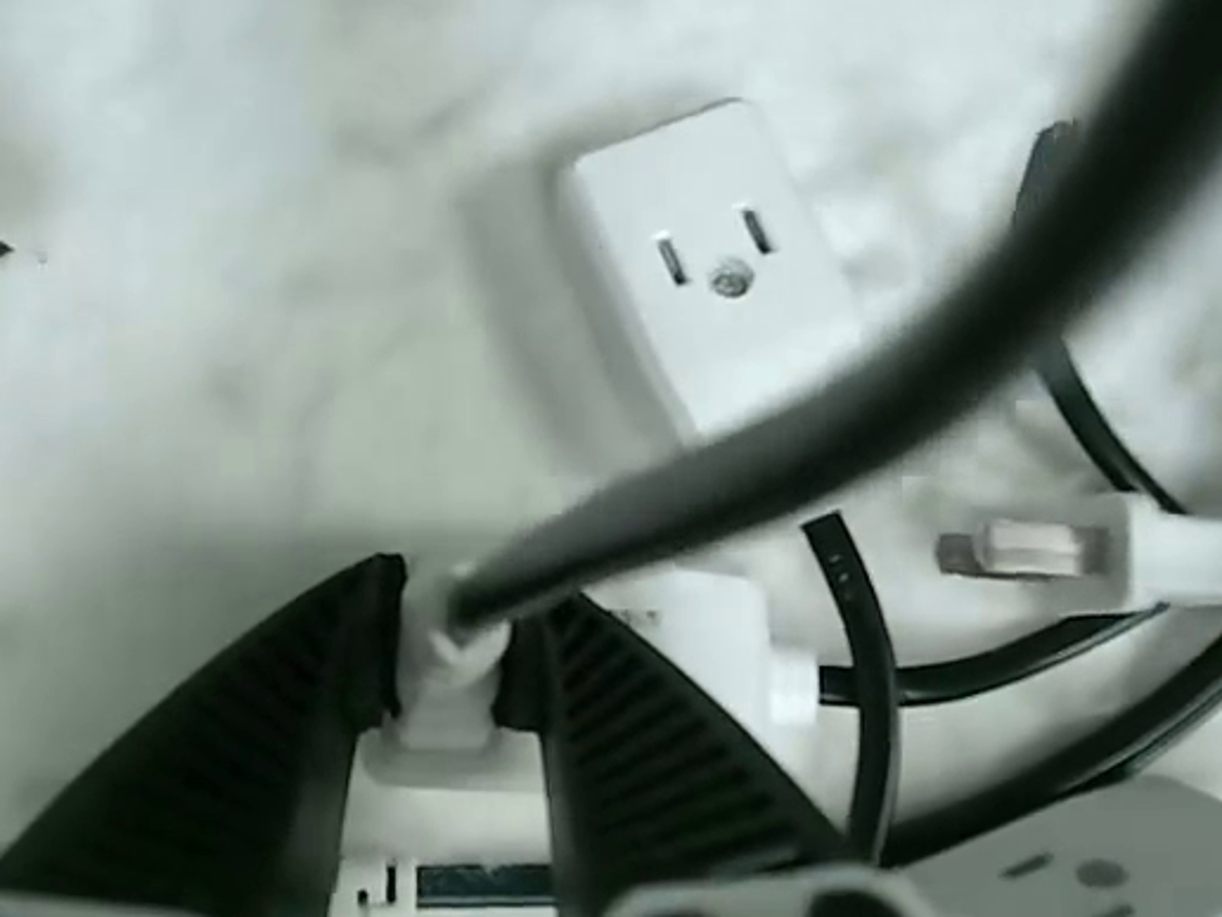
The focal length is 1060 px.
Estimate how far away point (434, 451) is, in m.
0.138
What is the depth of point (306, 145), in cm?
14.3
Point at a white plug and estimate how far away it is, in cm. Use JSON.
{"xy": [718, 302], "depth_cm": 14.3}
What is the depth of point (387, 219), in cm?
14.2
